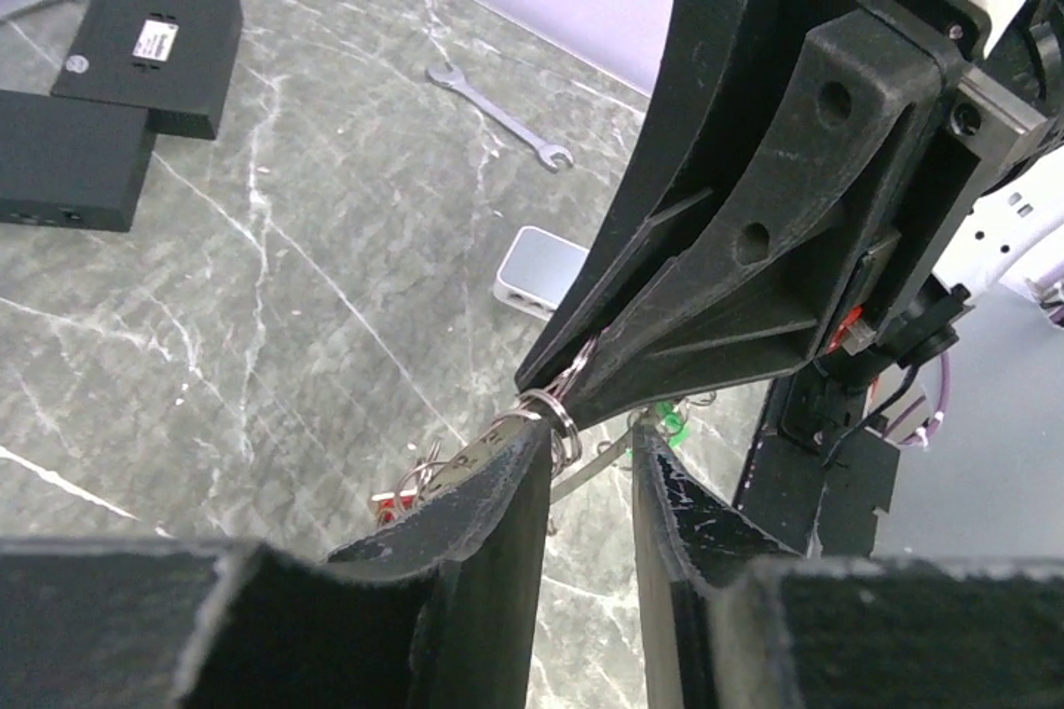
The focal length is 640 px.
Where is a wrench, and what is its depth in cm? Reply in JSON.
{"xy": [447, 77], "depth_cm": 62.6}
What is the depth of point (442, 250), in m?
0.52
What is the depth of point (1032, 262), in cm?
73.9
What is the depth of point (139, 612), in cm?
3.2
